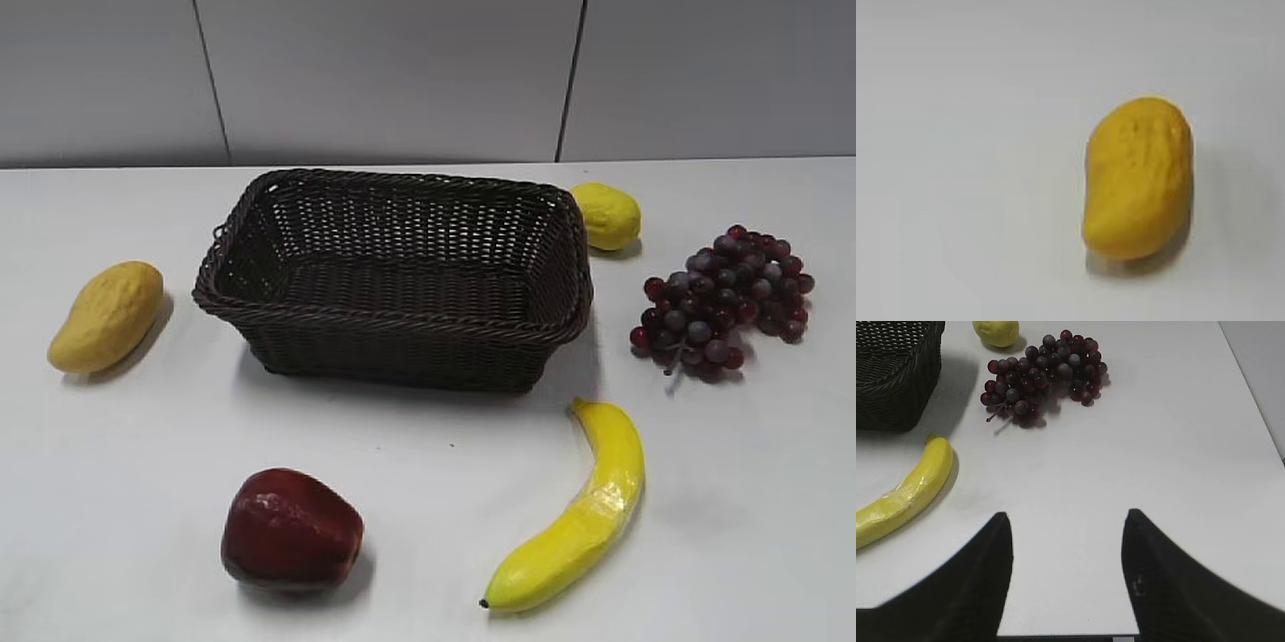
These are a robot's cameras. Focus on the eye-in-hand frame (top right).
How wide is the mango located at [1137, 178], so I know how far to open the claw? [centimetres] 6 centimetres
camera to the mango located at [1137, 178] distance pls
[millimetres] 442 millimetres
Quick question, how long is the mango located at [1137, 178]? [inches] 4 inches
